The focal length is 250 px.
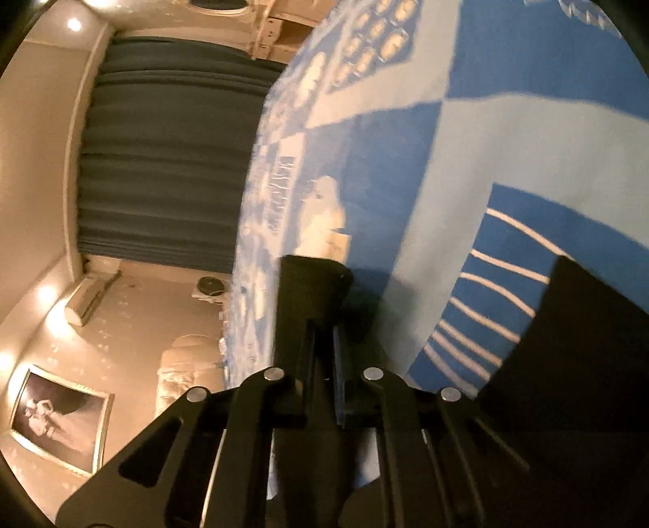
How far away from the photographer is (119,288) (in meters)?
2.469

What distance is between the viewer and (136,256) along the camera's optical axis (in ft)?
8.401

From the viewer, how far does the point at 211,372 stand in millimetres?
1616

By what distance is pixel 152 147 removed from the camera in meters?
2.109

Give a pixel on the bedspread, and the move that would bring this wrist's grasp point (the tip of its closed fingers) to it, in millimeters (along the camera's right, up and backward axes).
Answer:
(507, 142), offset (83, 92, 47)

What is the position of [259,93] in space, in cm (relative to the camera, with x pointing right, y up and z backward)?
(-72.5, 191.2, -227.0)

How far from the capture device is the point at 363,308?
185mm

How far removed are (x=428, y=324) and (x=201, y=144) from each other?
294.3cm

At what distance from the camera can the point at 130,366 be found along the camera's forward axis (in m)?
1.651

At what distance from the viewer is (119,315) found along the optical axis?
6.899 ft

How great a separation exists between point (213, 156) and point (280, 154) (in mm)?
2386

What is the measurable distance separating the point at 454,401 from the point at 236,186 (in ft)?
9.667

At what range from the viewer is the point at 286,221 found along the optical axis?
0.419 m

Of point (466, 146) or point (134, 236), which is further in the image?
point (134, 236)

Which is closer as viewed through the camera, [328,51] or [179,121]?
[328,51]

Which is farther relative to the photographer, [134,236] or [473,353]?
[134,236]

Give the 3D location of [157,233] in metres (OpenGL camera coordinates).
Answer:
(-2.040, 0.375, -2.552)

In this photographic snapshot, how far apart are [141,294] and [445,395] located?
11.221ft
